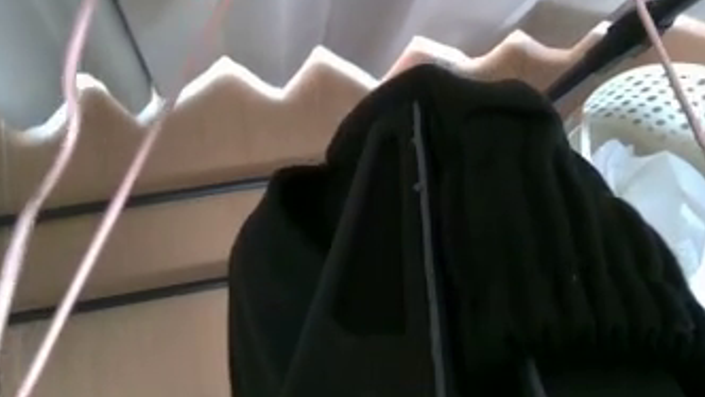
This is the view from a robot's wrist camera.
Q: How far is pixel (277, 28) from where the picture was taken? In mm, please.
A: 1039 millimeters
Q: Kindly provide the distance between pixel (328, 81) and pixel (277, 28). In mm, please.
A: 319 millimeters
Q: How far away from the viewer does pixel (328, 81) sit? In mm, please.
A: 1350 millimeters
Q: How far is pixel (35, 338) from me, looking through this camera? In mm, please.
A: 1179 millimeters
Q: For this photo, is pixel (238, 13) or pixel (336, 39) closer to the camera?
A: pixel (238, 13)
Q: Tell me how far into the scene pixel (635, 75) sits, measured from the camera. In mm, please.
A: 1111 millimeters
Q: Along the viewing direction, how far away is pixel (376, 5)? In mm, please.
A: 1070 millimeters
Q: Pixel (376, 5) is how far from pixel (635, 75)? In mm, please.
A: 442 millimeters
